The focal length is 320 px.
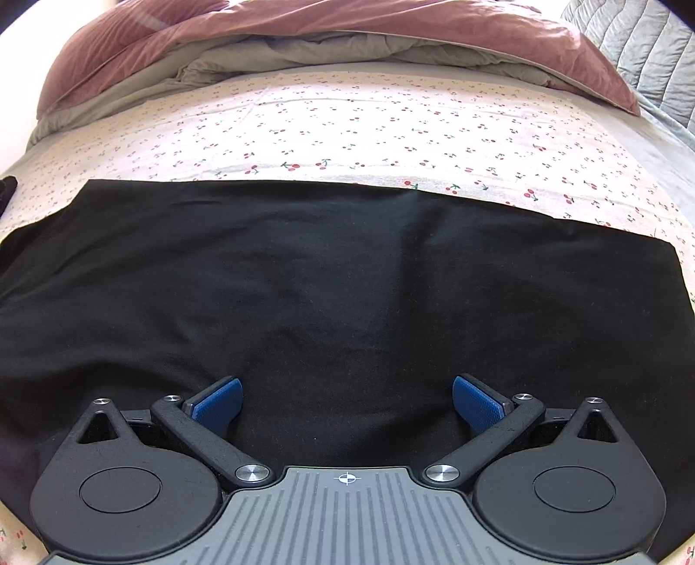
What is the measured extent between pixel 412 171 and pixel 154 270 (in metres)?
0.210

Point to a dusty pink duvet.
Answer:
[347, 21]

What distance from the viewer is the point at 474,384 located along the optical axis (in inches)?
4.47

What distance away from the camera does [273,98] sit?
0.388 m

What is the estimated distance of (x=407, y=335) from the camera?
6.08 inches

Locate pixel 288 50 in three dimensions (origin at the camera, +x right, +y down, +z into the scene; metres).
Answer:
(-0.121, -0.489, 0.484)

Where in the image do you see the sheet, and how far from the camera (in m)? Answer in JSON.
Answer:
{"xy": [347, 125], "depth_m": 0.310}

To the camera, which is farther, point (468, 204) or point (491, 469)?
point (468, 204)

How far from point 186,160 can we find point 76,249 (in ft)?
0.490

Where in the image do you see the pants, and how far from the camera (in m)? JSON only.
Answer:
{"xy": [347, 282], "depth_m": 0.175}

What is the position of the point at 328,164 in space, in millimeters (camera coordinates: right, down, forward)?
(-19, -116, 258)

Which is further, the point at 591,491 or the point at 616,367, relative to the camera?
the point at 616,367

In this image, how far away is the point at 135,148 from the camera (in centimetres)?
34.3

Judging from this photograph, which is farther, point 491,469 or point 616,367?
point 616,367

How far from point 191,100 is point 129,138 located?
144 millimetres

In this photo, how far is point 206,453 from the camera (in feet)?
0.201

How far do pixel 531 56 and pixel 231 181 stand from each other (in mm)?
680

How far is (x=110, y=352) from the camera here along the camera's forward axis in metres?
0.151

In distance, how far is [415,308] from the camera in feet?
0.537

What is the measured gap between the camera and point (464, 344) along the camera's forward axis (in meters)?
0.150
